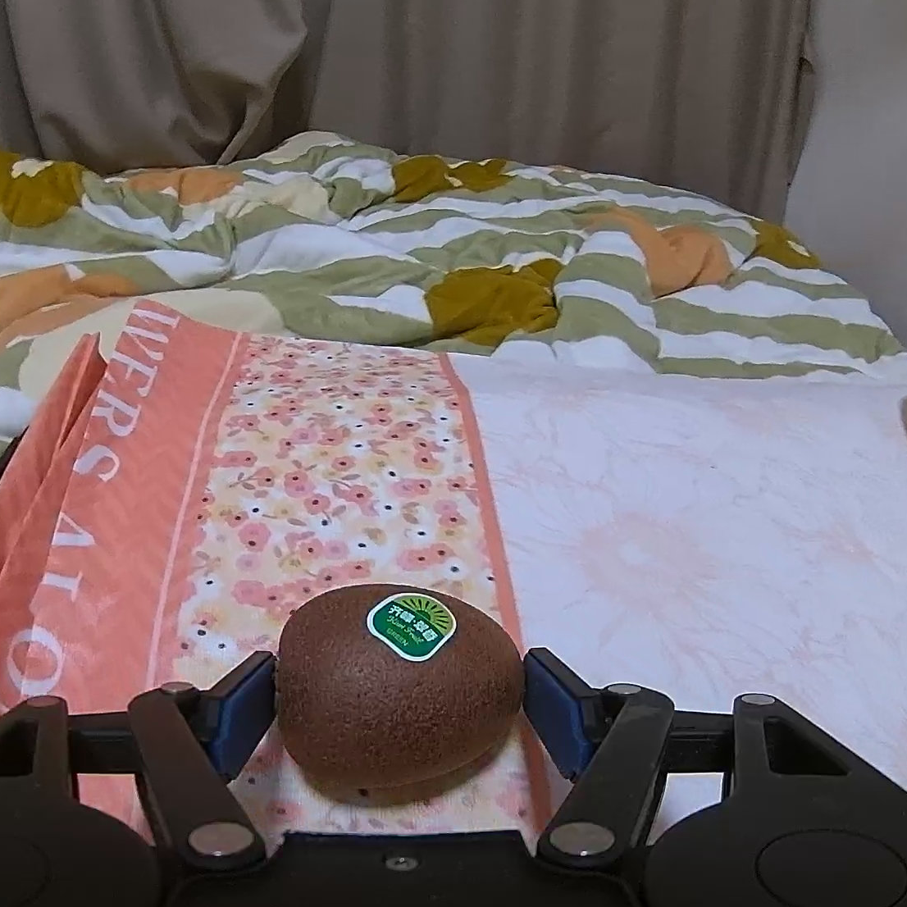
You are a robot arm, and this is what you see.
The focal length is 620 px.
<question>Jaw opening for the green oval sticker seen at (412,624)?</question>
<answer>~2 cm.</answer>
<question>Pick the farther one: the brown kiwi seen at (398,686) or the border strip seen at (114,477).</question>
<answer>The border strip.</answer>
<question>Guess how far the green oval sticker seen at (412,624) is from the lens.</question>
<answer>~14 cm.</answer>
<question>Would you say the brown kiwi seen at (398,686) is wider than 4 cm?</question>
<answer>Yep.</answer>
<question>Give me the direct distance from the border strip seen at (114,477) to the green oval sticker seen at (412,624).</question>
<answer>~16 cm.</answer>
